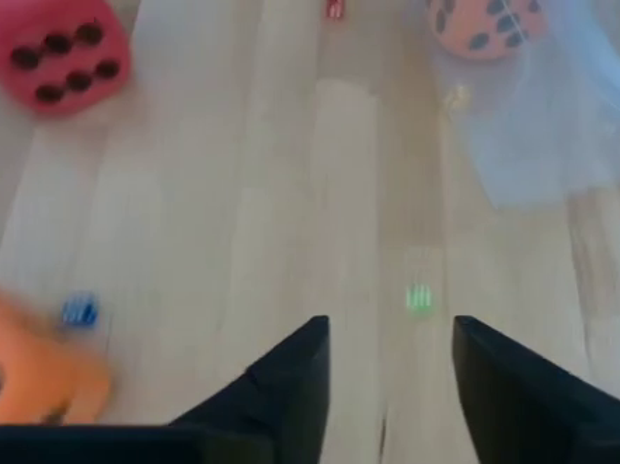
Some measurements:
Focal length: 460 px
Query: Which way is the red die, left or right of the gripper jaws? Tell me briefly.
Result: Confirmed: left.
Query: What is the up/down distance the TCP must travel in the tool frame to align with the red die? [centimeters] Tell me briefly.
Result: Looks like 8.6 centimetres up.
